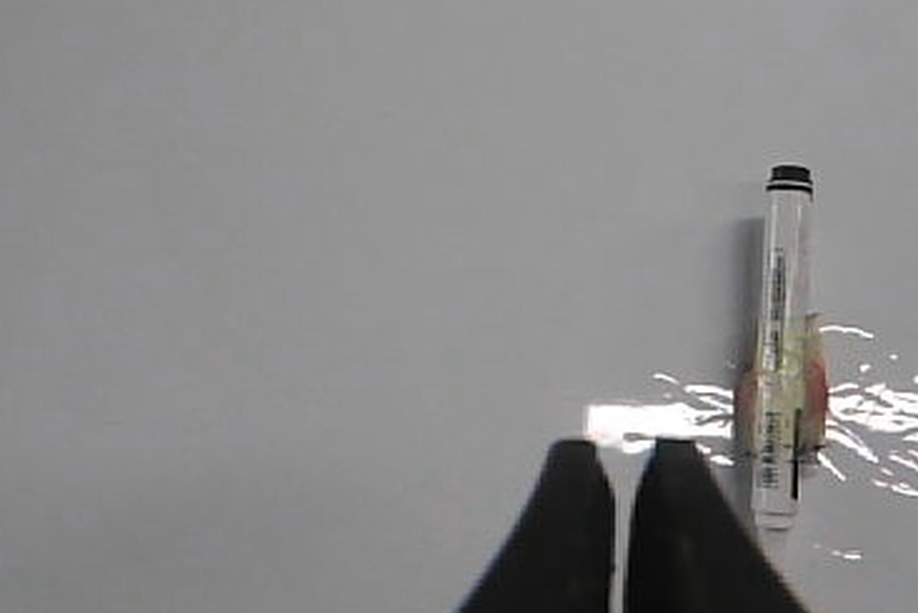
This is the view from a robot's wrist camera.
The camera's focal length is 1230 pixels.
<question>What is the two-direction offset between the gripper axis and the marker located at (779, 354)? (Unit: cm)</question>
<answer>5.4 cm right / 12.0 cm down.</answer>
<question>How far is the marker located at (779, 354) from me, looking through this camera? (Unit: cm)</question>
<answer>39.6 cm.</answer>
